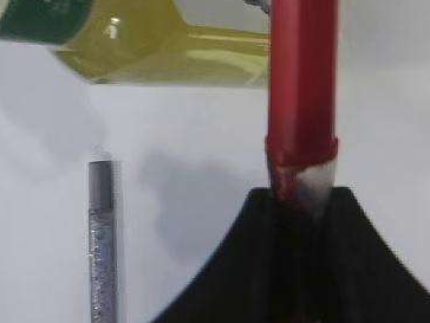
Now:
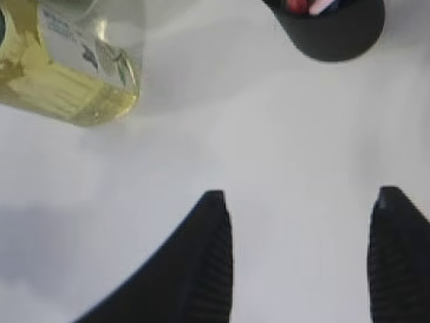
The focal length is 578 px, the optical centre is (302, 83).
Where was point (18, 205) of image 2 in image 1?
[189, 188]
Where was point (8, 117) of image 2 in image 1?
hidden
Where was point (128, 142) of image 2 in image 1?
hidden
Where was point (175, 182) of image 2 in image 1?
[403, 183]
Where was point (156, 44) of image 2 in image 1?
out of view
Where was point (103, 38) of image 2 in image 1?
out of view
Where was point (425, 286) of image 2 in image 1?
on the gripper
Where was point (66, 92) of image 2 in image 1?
[224, 61]
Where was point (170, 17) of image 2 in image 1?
out of view
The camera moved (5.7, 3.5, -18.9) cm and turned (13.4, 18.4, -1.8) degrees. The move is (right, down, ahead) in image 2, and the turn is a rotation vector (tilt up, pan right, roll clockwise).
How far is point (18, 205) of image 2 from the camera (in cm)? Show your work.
In image 1: (189, 188)
Lens distortion: small
With the camera's turn undone = (189, 188) rotated by (-13.4, -18.4, 1.8) degrees = (-51, 355)
Parallax in y = 355 − 205 = 150 px
Pixels from centre = 355 − 83 = 272 px
Depth = (focal length × move down − pixels from centre × move ahead) ÷ parallax = (578 × 3.5 − 272 × (-18.9)) ÷ 150 = (2023 − (-5140.8)) ÷ 150 = 7163.8 ÷ 150 = 47.8 cm
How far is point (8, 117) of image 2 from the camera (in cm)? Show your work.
In image 1: hidden, so can't triangulate
Depth ≈ 49.5 cm
